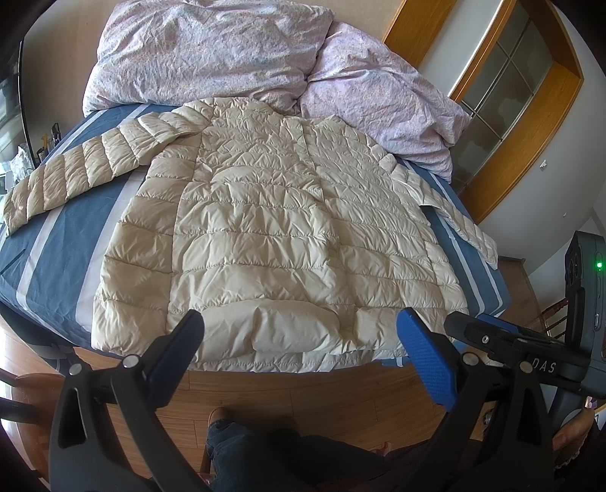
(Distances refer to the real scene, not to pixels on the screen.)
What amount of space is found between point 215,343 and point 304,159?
34.9cm

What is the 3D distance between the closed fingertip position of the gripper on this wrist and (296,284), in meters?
0.11

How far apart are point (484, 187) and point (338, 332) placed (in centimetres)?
119.7

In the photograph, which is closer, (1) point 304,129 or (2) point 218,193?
(2) point 218,193

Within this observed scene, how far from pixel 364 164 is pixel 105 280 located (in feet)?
1.72

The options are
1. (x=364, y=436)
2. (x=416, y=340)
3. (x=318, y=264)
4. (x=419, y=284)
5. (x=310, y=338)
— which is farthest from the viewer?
(x=364, y=436)

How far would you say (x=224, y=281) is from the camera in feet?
0.70

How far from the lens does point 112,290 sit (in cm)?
16.7

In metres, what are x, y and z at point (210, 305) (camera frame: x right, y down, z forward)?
(-0.083, 0.055, 0.199)

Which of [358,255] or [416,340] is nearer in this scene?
[416,340]

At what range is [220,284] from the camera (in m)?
0.21

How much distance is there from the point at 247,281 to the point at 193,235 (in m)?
0.09

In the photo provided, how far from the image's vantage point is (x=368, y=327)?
0.24 m

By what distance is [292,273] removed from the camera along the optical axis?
0.820ft

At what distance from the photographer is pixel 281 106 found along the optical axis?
524mm

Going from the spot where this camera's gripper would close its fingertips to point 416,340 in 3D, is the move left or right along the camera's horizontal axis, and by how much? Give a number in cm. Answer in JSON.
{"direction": "right", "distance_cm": 5.2}

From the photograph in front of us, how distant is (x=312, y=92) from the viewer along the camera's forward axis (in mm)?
538

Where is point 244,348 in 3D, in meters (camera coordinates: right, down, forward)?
(-0.050, 0.092, 0.190)

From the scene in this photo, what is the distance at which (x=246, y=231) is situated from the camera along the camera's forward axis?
0.27 metres

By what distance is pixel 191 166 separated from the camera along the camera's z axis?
0.31 metres

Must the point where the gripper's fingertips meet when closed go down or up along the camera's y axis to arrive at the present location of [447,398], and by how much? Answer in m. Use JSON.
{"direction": "down", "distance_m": 0.018}

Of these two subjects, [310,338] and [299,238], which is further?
[299,238]

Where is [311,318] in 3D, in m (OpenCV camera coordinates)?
(0.009, 0.067, 0.209)

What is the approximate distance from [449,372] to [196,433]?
0.94 metres

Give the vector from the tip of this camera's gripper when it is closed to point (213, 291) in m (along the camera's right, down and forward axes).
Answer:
(-0.083, 0.008, 0.077)

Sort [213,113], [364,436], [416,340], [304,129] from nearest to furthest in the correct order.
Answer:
[416,340], [213,113], [304,129], [364,436]

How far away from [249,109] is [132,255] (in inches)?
16.59
